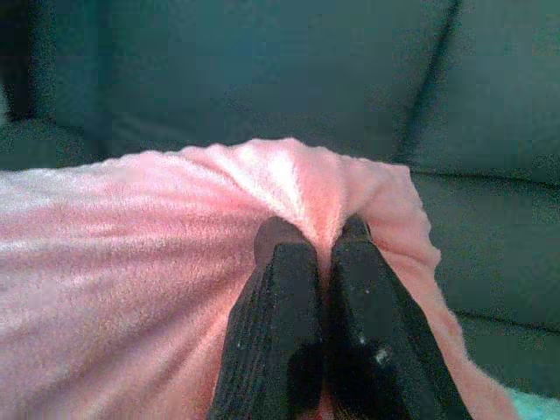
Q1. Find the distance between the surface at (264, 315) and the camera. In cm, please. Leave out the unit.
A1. 6.1

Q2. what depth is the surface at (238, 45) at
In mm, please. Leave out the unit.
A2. 508

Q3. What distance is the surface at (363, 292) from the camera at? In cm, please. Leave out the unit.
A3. 6.5

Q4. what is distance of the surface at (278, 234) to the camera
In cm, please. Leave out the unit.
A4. 8.7

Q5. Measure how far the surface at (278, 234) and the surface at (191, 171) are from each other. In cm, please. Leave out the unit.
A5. 5.0

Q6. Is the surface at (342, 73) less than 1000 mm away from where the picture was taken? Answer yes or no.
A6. Yes

